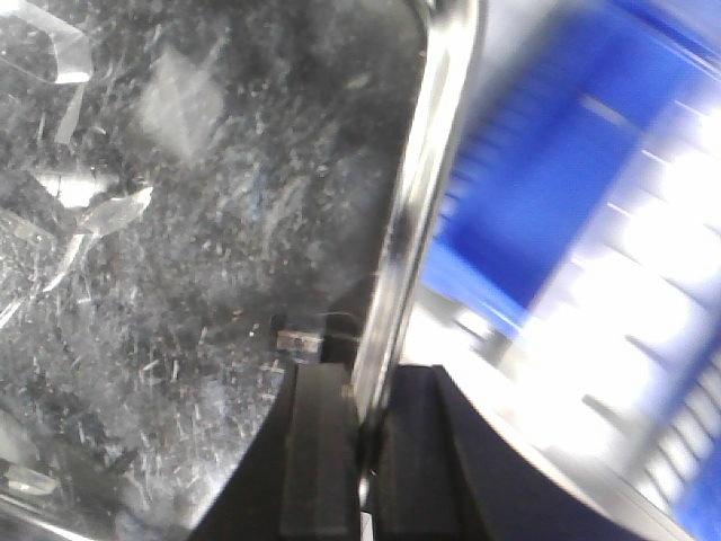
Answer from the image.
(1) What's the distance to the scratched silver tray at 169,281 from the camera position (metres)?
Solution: 0.152 m
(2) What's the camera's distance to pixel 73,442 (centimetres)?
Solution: 16.0 cm
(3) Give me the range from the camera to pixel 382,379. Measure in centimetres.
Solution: 10.3 cm
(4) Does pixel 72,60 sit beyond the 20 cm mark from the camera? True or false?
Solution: false
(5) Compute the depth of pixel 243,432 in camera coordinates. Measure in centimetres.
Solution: 15.4 cm
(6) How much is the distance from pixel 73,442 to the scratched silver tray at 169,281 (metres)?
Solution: 0.056 m
